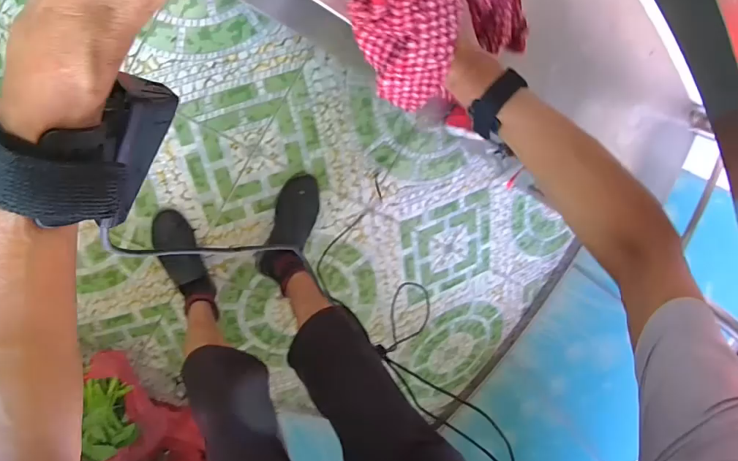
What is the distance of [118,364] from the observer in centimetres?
79.1

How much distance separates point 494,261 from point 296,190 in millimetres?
702

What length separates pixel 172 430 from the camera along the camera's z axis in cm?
98.5

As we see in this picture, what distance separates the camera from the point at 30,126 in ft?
0.355

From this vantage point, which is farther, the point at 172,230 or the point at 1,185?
the point at 172,230

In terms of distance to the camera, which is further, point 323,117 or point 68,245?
point 323,117

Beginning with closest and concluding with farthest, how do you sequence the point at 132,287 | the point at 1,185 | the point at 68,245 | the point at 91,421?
the point at 1,185
the point at 68,245
the point at 91,421
the point at 132,287

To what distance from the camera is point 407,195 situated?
1097mm

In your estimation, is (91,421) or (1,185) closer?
(1,185)

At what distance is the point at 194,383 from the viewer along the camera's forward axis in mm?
636

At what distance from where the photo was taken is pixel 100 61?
0.375ft

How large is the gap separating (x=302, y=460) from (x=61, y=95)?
1.149 m

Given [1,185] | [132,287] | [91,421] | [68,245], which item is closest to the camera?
[1,185]

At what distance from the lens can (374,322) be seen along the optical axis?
1248mm

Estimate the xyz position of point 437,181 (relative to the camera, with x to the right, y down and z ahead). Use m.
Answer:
(0.174, -0.118, 1.121)

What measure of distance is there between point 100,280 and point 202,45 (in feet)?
1.844

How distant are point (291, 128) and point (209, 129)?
0.563 feet

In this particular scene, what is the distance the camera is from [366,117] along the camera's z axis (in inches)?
37.80

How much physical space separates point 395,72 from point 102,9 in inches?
12.84

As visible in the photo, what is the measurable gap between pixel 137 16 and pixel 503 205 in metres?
1.233

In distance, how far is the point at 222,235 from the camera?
935mm

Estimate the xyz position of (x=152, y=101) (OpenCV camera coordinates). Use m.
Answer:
(-0.090, -0.054, 0.166)

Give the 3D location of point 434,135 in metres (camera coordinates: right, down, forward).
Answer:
(0.162, -0.223, 1.062)
